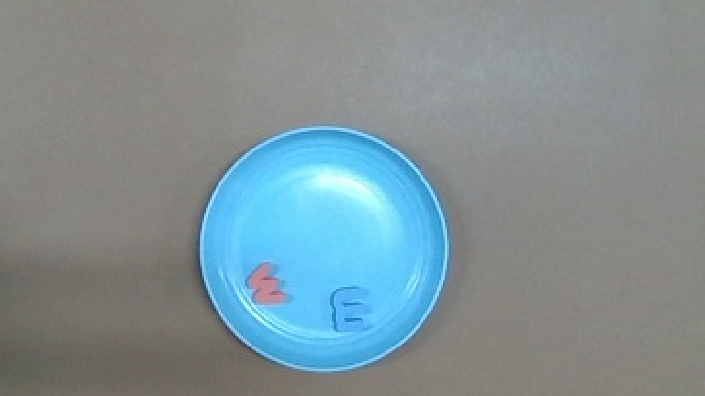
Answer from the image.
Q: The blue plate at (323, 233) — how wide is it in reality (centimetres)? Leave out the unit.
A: 19.8
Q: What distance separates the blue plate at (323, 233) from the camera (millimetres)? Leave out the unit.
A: 618
